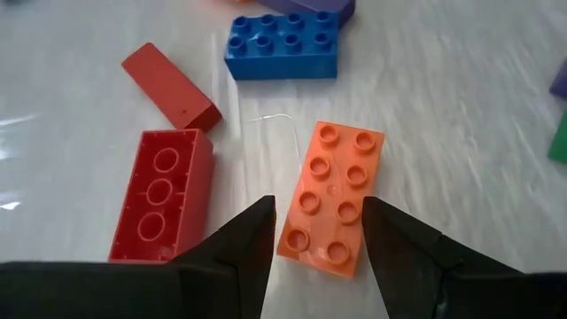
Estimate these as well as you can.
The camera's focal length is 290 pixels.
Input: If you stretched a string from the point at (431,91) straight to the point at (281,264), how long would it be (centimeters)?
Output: 11.8
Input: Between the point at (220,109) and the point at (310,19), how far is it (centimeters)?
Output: 7.3
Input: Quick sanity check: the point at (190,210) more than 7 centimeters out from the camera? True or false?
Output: true
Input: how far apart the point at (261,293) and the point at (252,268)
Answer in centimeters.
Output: 1.6
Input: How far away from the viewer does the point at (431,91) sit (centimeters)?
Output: 15.2
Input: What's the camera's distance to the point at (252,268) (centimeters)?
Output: 7.2
